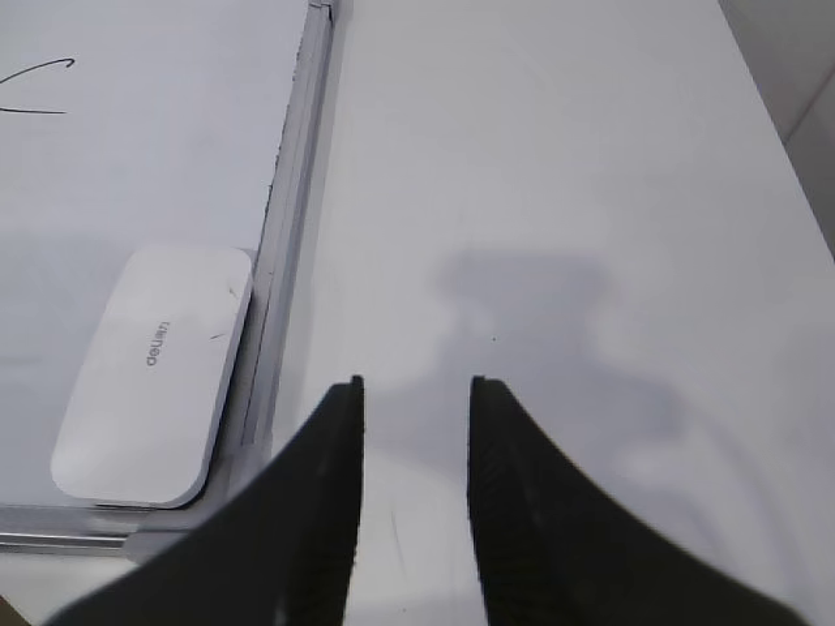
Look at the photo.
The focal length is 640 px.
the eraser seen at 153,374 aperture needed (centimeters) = 6
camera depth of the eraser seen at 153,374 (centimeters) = 29
